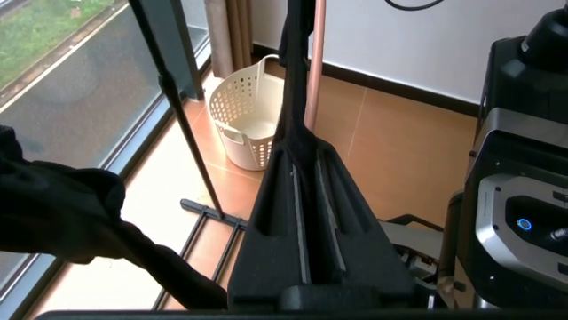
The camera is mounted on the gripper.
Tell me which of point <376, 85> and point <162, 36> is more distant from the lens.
point <376, 85>
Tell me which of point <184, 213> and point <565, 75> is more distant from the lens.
point <184, 213>
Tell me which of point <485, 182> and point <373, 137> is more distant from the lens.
point <373, 137>
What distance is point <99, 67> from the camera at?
109 cm
